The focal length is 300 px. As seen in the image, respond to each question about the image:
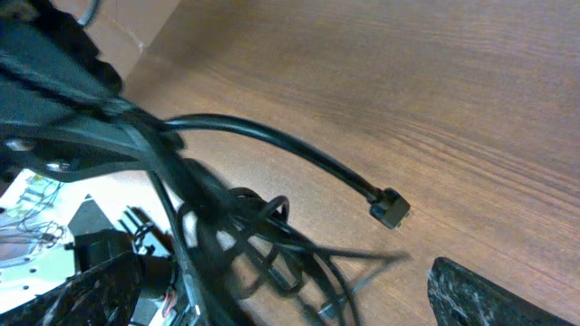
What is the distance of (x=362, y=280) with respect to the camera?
360 millimetres

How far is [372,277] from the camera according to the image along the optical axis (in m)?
0.36

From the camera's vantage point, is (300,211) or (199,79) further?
(199,79)

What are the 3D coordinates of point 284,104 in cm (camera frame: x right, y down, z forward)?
(-0.6, -10.3, 52.4)

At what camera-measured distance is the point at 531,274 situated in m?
0.29

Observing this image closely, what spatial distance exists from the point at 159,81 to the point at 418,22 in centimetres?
60.0

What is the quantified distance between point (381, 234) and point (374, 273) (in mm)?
47

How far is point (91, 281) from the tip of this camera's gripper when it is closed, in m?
0.05

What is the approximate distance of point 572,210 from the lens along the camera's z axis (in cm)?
29.5

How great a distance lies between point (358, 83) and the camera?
1.535 ft

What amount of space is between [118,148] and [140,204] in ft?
1.77

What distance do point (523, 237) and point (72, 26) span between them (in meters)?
0.42

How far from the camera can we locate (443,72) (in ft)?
1.34

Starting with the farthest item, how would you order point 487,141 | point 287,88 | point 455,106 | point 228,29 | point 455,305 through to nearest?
point 228,29
point 287,88
point 455,106
point 487,141
point 455,305

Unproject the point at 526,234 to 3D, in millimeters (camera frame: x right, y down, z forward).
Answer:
(250, 75, 304)

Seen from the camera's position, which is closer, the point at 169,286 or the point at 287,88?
the point at 169,286

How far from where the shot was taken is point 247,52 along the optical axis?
62.3 cm

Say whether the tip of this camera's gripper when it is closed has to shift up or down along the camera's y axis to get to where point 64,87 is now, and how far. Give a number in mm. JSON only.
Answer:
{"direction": "up", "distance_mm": 65}

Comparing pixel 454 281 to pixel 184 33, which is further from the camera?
pixel 184 33

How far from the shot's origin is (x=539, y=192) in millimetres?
312

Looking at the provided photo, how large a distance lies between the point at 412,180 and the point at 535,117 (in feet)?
0.50

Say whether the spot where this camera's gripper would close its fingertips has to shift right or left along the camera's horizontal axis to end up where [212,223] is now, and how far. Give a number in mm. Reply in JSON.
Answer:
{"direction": "left", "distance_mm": 32}

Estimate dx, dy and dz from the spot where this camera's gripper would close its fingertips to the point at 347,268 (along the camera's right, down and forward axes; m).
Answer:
(0.077, 0.100, 0.279)

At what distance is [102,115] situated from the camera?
12.2cm

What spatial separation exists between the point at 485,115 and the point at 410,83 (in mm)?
107

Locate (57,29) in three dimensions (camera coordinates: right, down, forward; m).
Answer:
(-0.120, -0.069, 0.152)

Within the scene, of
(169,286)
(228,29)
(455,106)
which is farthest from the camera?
(228,29)
